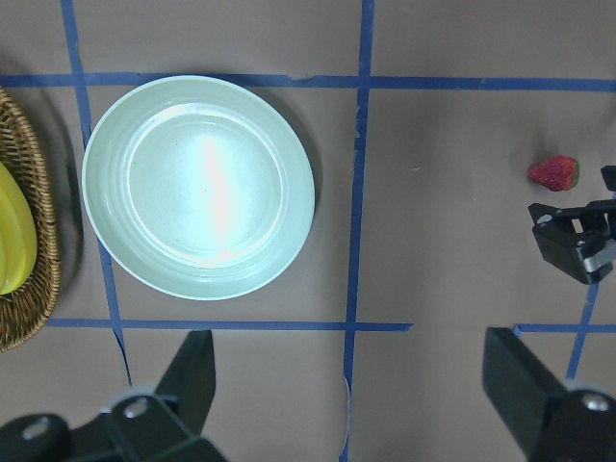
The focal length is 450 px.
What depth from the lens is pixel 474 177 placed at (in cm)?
40.3

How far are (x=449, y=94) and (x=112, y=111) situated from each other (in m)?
0.28

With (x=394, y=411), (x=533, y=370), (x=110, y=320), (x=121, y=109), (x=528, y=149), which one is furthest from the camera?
(x=394, y=411)

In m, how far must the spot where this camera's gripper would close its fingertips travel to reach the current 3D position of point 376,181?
0.26

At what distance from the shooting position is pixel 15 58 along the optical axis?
36.7cm

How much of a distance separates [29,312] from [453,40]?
45.0 centimetres

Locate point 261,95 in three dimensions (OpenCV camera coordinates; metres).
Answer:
(-0.045, -0.113, 0.378)

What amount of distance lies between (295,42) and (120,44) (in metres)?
0.14

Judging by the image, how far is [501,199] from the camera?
1.346 ft

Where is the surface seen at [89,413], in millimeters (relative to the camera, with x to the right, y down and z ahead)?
(-251, 204, 498)

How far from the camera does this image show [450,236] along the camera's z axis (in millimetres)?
422

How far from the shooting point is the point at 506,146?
1.291ft

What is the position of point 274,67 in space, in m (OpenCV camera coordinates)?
(-0.033, -0.133, 0.370)

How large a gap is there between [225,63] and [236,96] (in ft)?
0.11

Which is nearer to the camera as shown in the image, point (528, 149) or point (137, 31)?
point (137, 31)

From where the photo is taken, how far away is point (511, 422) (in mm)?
124

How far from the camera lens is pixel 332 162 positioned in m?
0.40

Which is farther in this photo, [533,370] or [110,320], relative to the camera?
[110,320]

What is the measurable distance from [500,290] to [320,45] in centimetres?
28.5

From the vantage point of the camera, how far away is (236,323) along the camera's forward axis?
45.5 cm

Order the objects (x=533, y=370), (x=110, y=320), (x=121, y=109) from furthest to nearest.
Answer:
(x=110, y=320) → (x=121, y=109) → (x=533, y=370)

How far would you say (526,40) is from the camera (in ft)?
1.19

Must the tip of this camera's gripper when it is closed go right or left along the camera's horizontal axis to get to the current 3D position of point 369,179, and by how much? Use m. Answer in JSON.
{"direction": "right", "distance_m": 0.037}

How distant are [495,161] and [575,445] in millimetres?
352

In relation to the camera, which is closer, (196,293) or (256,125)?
(256,125)

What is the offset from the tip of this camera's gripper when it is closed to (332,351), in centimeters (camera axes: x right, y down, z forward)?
(0.6, 8.8, 30.8)

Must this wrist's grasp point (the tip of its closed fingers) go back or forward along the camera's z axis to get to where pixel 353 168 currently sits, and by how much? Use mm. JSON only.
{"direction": "forward", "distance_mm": 241}
